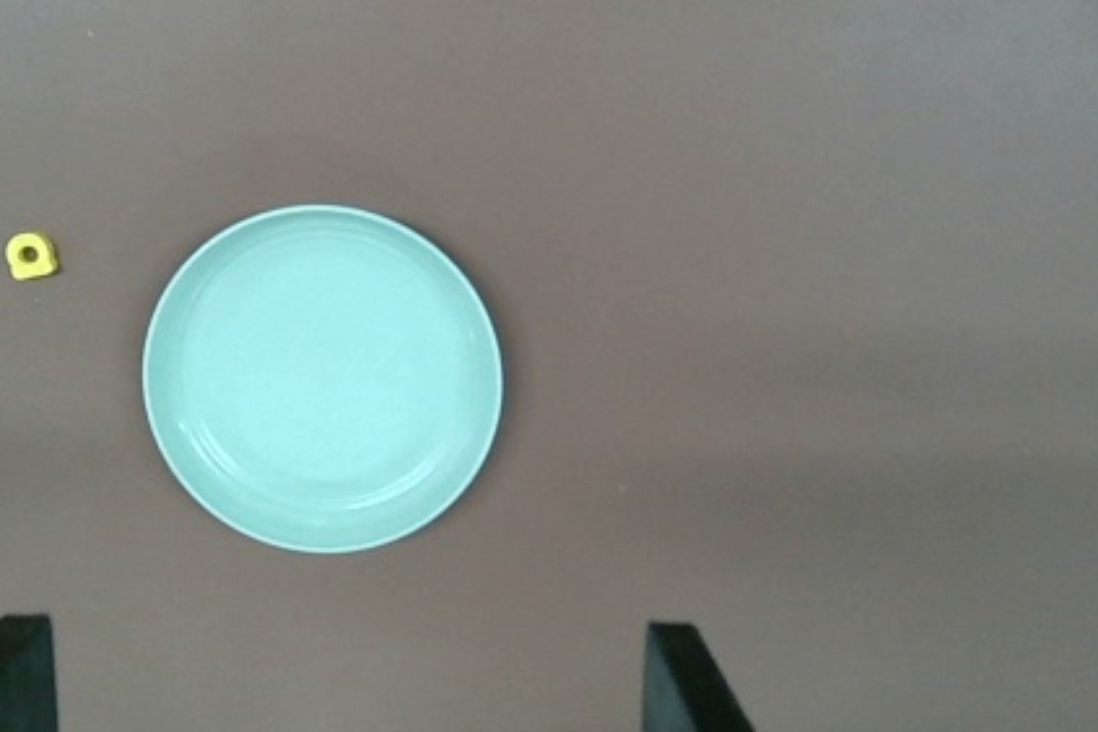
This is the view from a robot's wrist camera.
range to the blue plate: 57.2 cm
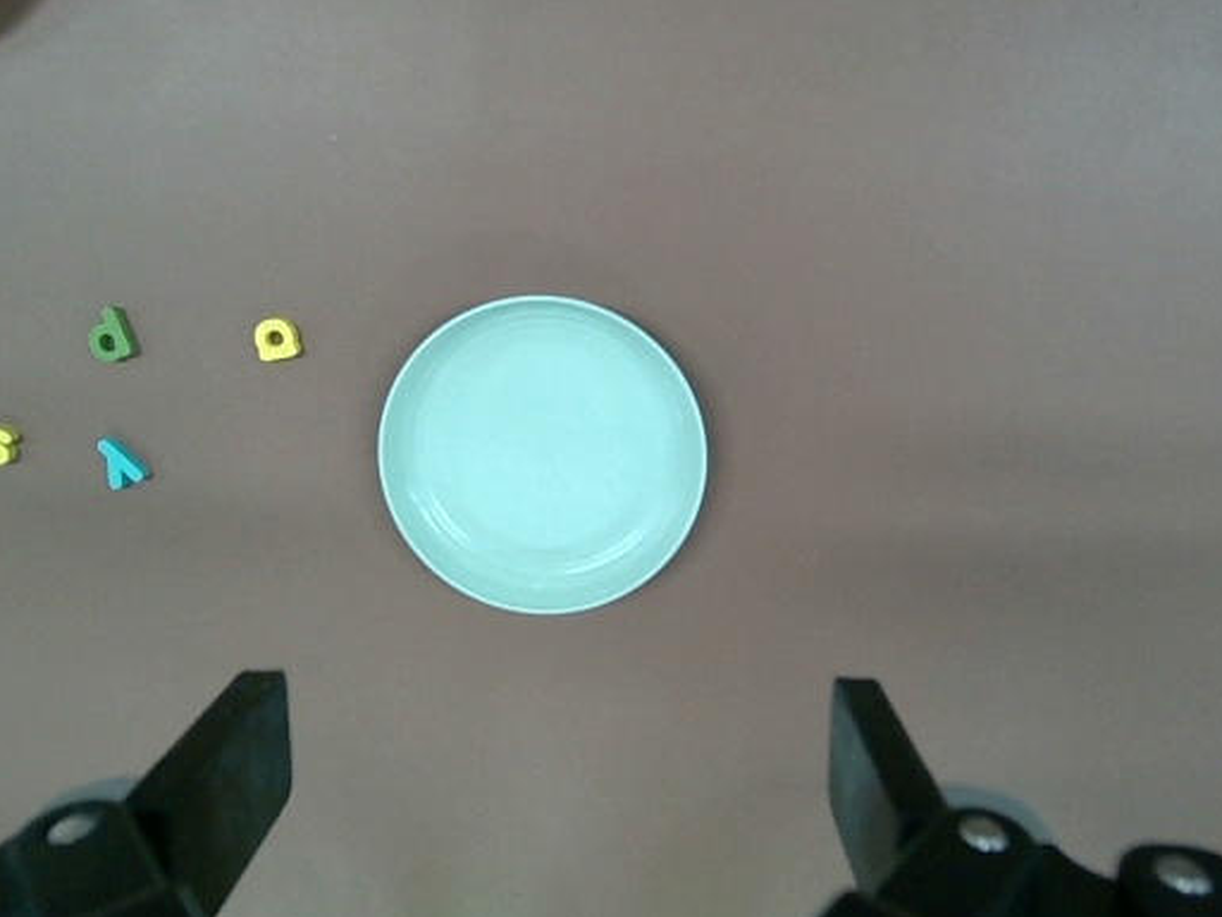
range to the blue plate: 57.3 cm
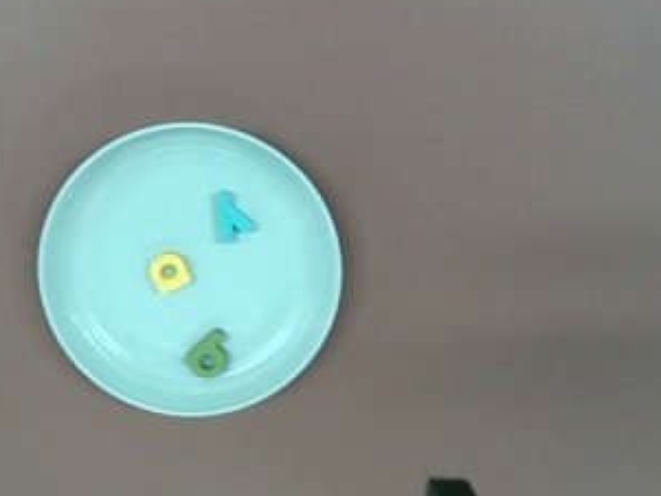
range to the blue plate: 56.7 cm
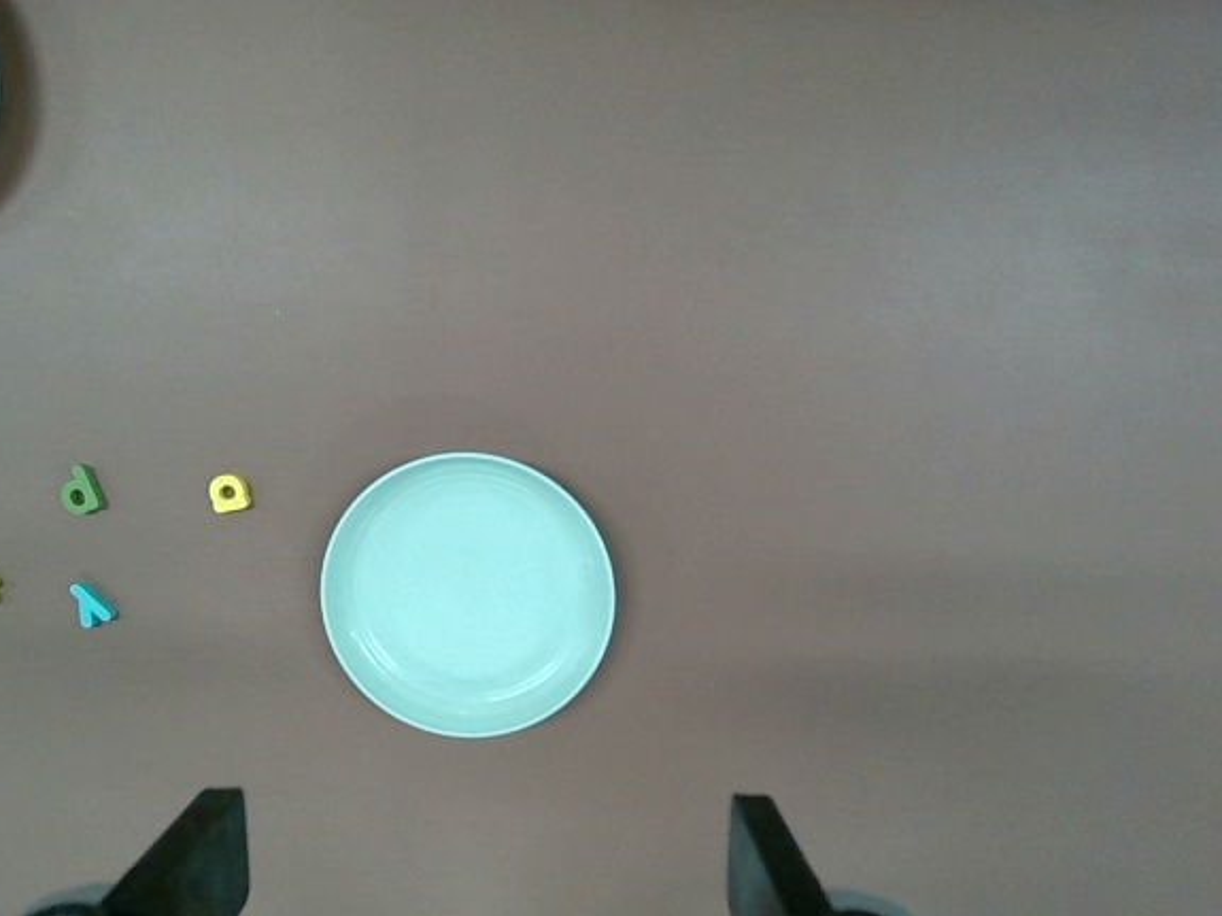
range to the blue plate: 57.0 cm
